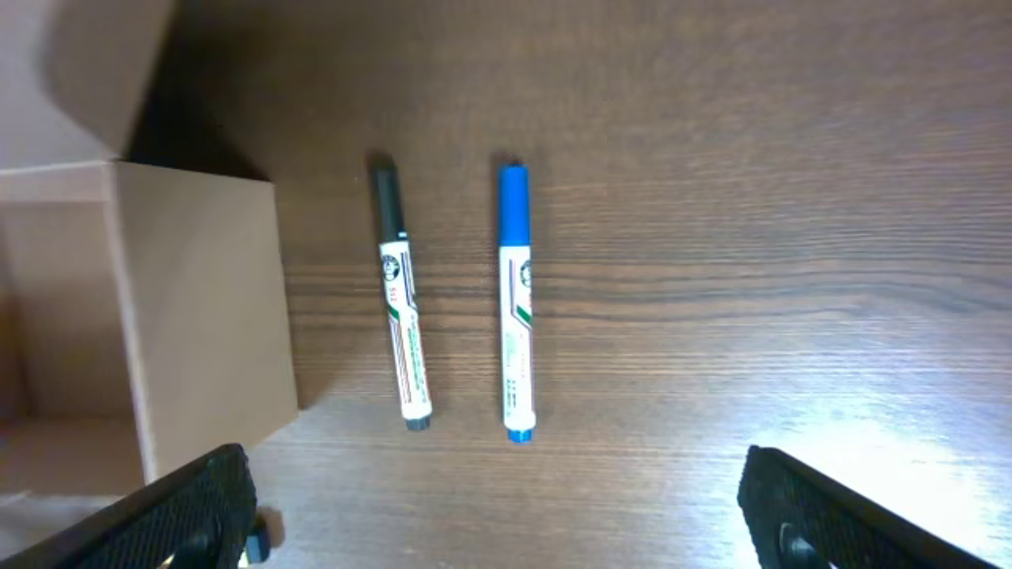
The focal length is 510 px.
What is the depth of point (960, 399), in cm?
23.9
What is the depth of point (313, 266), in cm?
28.6
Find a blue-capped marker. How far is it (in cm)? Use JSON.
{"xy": [514, 188], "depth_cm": 24.8}
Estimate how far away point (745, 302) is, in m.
0.25
